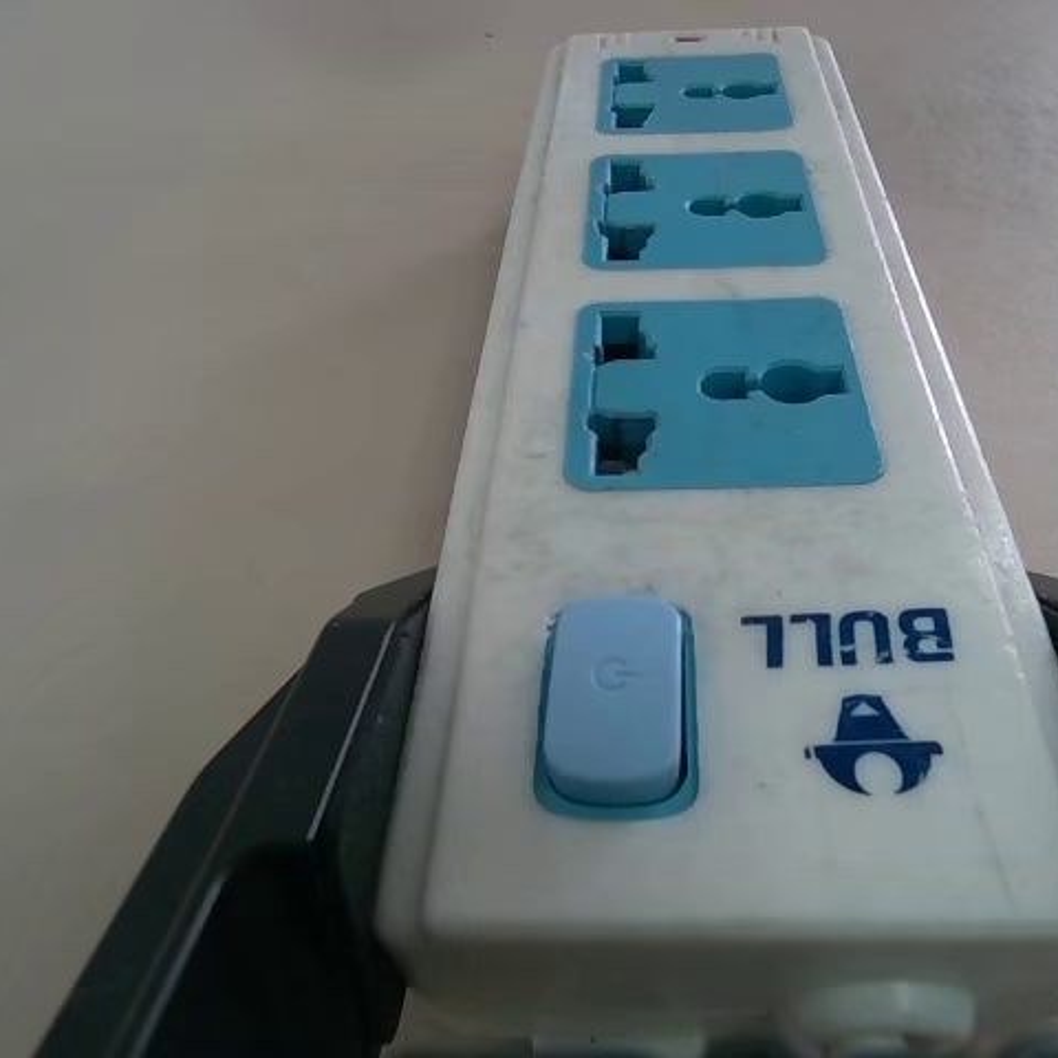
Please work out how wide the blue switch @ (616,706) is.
0.012 m
